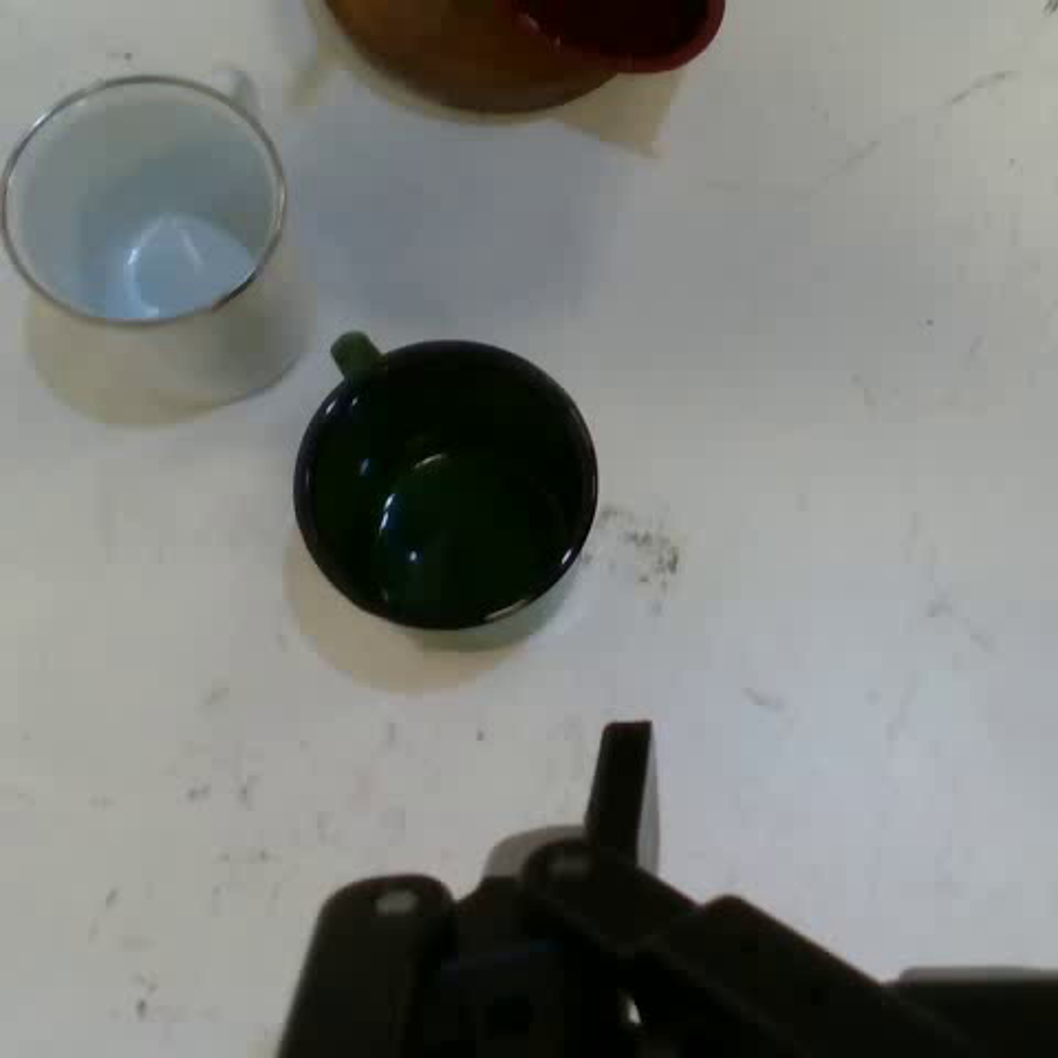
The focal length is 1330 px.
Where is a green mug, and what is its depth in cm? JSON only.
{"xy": [450, 486], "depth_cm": 48.9}
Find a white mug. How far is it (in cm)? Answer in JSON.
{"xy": [146, 219], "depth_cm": 49.7}
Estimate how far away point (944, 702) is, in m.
0.489
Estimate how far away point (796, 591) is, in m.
0.496
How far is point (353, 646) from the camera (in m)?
0.477
